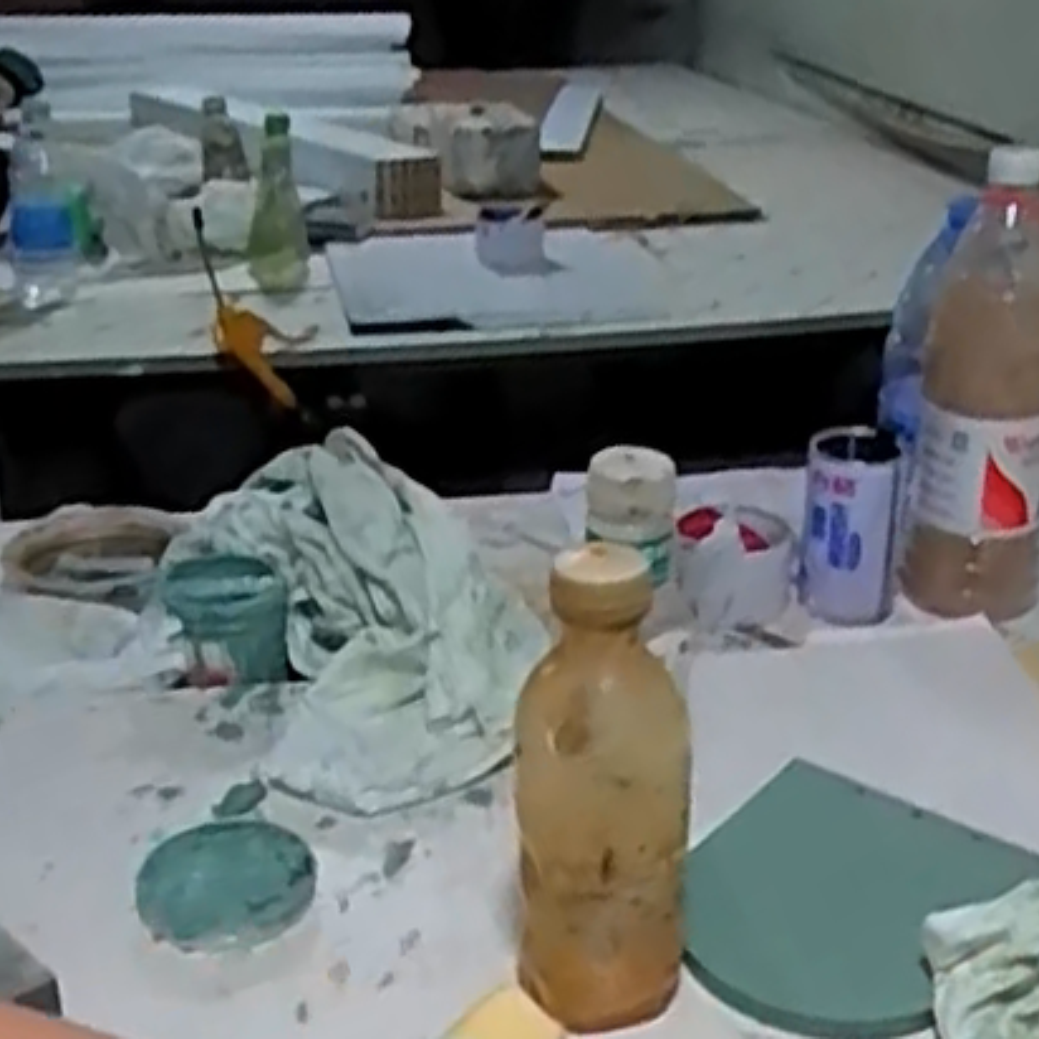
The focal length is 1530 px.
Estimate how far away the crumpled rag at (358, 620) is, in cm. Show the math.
Endpoints: (253, 473), (469, 786)
Actual span ~ 23.1 cm
Apparent span = sqrt((469 - 253)**2 + (786 - 473)**2) = 380 px
Depth = focal length * actual span / apparent span = 1530 * 23.1 / 380 = 93.0 cm
